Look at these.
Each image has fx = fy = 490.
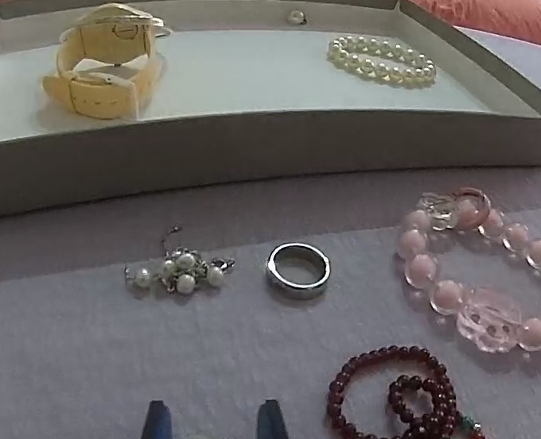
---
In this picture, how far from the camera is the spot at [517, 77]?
291 mm
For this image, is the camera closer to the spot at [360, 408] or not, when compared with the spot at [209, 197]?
yep
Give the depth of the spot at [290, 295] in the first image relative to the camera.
164 mm
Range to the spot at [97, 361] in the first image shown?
134 mm
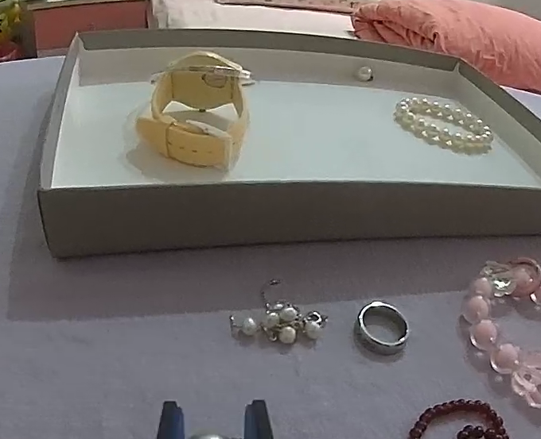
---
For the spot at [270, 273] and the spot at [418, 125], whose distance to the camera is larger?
the spot at [418, 125]
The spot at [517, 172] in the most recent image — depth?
324 mm
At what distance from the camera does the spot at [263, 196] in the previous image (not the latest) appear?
201 mm
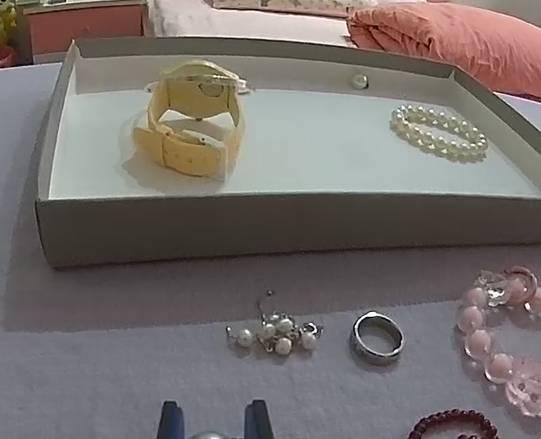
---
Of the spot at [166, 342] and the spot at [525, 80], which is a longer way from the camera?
the spot at [525, 80]
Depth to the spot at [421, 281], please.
222 mm
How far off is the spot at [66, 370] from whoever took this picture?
154 mm
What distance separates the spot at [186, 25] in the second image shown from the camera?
1447 mm
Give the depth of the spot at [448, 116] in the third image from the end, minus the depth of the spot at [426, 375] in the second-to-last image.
40 mm
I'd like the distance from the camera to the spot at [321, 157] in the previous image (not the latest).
284 mm
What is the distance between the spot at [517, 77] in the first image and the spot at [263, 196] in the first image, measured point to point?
212 mm
